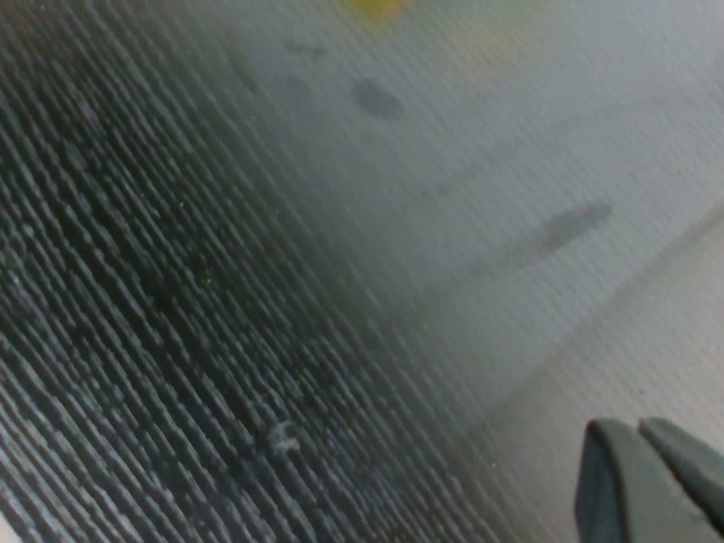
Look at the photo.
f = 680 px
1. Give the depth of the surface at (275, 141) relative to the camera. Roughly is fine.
21 centimeters
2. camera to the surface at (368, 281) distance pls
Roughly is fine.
20 centimeters
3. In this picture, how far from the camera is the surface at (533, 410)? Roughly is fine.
20 centimeters
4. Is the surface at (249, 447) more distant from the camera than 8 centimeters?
yes
